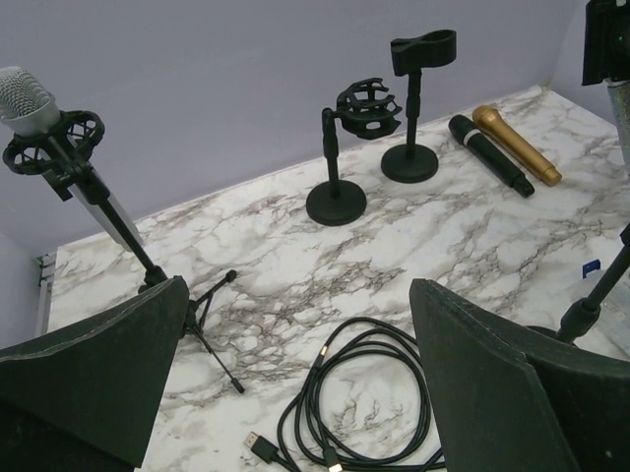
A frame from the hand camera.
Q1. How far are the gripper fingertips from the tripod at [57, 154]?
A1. Distance is 34.2 cm.

